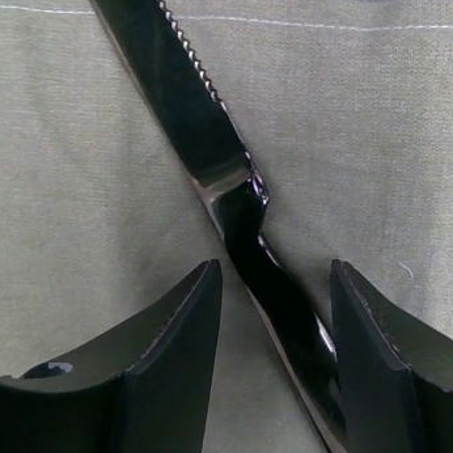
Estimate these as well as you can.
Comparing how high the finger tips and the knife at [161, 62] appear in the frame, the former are lower.
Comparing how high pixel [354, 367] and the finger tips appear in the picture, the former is lower.
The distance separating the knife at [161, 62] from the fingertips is 0.07 m.
